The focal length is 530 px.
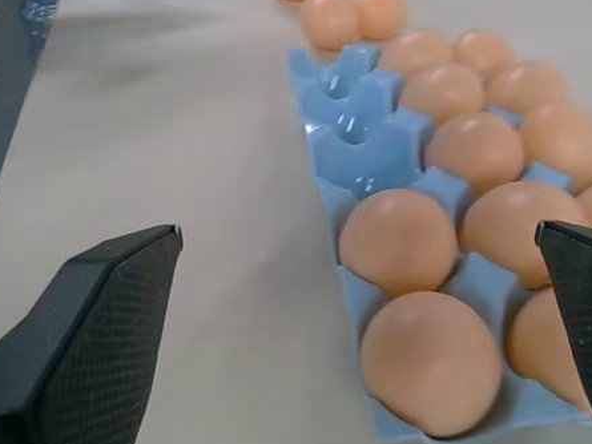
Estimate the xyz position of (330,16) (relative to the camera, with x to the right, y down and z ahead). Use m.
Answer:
(0.024, -0.145, 0.363)

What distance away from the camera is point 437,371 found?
14.7 cm

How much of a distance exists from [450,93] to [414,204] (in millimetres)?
92

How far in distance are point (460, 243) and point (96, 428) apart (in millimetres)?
155

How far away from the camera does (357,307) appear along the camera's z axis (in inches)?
6.64

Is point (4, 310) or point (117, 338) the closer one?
point (117, 338)

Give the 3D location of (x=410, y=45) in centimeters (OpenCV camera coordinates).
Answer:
(6.5, -10.0, 28.9)

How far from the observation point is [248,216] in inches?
9.39

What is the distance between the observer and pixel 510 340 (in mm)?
164

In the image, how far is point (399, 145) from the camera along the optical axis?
23.6 centimetres

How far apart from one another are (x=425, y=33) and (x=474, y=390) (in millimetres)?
214

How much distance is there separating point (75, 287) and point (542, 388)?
0.13 metres

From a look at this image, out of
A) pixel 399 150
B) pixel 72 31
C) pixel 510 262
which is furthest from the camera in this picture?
pixel 72 31

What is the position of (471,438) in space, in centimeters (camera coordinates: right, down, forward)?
(5.0, 6.1, 14.7)

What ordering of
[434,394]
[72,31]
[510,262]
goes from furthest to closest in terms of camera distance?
[72,31] → [510,262] → [434,394]

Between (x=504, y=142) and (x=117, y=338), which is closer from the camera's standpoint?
(x=117, y=338)

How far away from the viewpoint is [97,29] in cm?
38.3

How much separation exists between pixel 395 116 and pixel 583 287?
0.17m

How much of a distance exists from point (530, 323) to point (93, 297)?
136 millimetres

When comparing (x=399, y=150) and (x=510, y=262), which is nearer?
(x=510, y=262)

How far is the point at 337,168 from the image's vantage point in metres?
0.24

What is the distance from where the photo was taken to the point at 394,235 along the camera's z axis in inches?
6.94

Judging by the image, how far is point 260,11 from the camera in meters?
0.43
